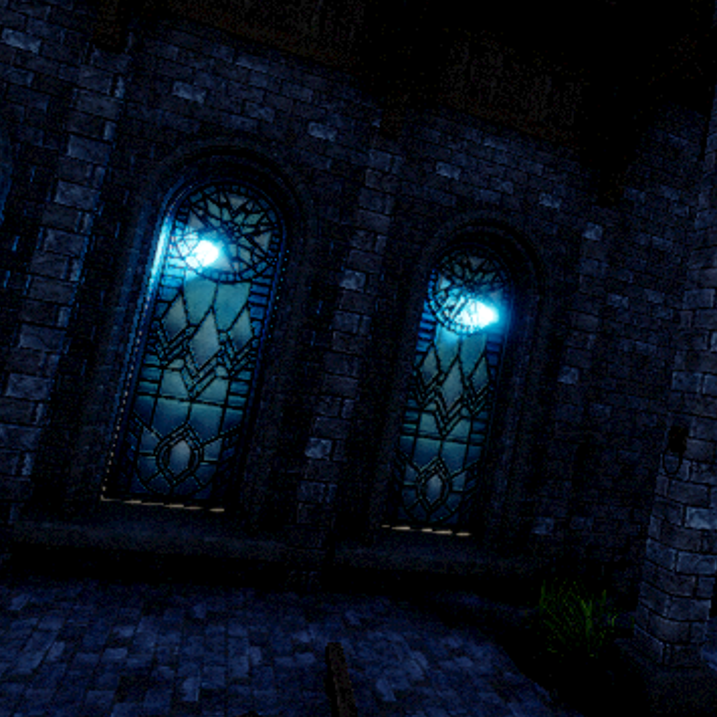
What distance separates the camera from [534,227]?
802 cm

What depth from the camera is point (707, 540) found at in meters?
5.43

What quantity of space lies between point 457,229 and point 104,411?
14.0ft

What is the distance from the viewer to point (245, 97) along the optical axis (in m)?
7.35

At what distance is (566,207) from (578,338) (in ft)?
5.73

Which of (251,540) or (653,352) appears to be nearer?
(251,540)

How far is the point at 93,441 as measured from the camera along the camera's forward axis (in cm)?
709

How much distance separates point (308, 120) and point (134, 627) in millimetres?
5385

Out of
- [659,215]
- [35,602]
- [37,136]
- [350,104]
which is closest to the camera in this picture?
[35,602]

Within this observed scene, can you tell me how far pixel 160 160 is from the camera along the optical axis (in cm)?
722

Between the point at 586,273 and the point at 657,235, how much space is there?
4.34 feet

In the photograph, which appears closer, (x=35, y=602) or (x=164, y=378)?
(x=35, y=602)

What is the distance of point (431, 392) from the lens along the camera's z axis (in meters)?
8.24

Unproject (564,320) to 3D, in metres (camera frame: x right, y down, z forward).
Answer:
(2.73, -0.52, 8.14)

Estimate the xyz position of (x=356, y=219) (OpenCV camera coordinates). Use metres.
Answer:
(0.03, -1.64, 7.54)

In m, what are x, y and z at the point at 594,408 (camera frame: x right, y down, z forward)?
(3.18, 0.66, 8.26)

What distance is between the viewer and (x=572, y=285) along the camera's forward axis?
8144 mm

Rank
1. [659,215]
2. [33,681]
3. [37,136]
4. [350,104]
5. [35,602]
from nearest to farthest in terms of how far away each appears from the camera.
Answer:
1. [33,681]
2. [35,602]
3. [37,136]
4. [350,104]
5. [659,215]

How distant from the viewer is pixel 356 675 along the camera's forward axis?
5.76 metres

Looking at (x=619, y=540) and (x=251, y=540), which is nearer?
(x=251, y=540)

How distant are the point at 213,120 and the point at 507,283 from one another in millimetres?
4048

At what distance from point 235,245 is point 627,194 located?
5.16 m

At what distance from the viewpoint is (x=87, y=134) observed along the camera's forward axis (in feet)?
23.1
